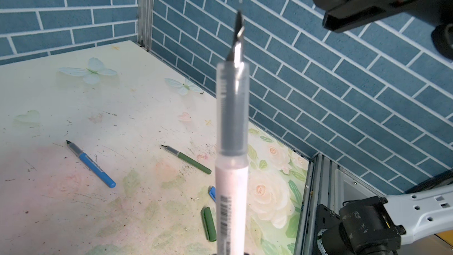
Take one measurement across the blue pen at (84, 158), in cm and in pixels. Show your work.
Physical size ≈ 12.7 cm
Endpoints: (66, 140), (114, 187)
Size in the image = √((114 - 66)² + (187 - 140)²) = 67 px
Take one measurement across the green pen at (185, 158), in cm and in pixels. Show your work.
Physical size ≈ 12.3 cm
Endpoints: (162, 145), (210, 172)
Size in the image = √((210 - 162)² + (172 - 145)²) = 55 px
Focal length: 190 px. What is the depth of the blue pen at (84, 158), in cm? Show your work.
Distance from the camera = focal length · physical size / size in the image = 190 · 12.7 / 67 = 36.0 cm
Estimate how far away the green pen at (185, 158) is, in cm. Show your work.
Distance from the camera = focal length · physical size / size in the image = 190 · 12.3 / 55 = 42.5 cm
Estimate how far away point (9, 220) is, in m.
0.25
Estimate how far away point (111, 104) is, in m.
0.43
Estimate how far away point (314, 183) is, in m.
0.54
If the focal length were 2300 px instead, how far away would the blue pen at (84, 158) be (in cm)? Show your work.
Distance from the camera = focal length · physical size / size in the image = 2300 · 12.7 / 67 = 436.0 cm
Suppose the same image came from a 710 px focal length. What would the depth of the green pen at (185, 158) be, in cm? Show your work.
Distance from the camera = focal length · physical size / size in the image = 710 · 12.3 / 55 = 158.8 cm
